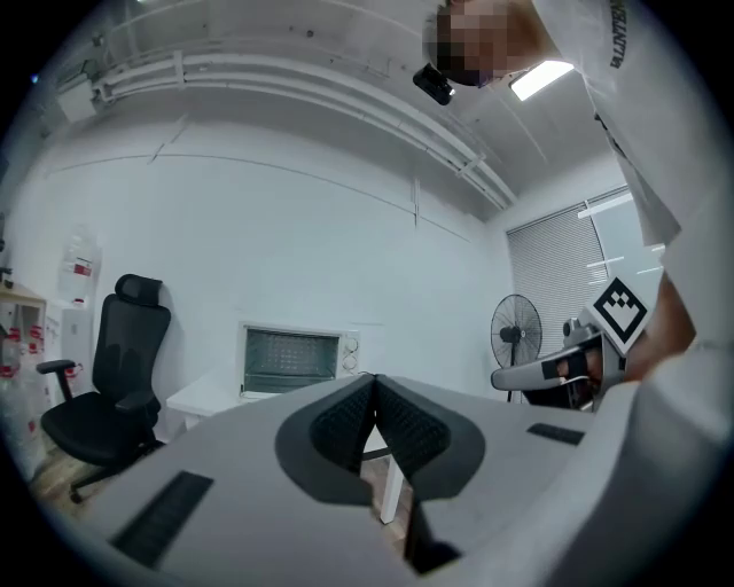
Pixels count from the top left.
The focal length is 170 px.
Input: Give a pixel on the standing fan, and its distance along the optical axis in meters. Don't guess: give "unknown" if it isn't shown.
Output: 517,334, 1.3 metres
Input: Give a pixel on the toaster oven, and its distance along the optical axis in meters. Don't guess: give "unknown" if it isn't shown.
Output: 297,358, 0.8 metres
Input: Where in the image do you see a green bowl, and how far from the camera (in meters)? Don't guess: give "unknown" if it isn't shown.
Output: unknown
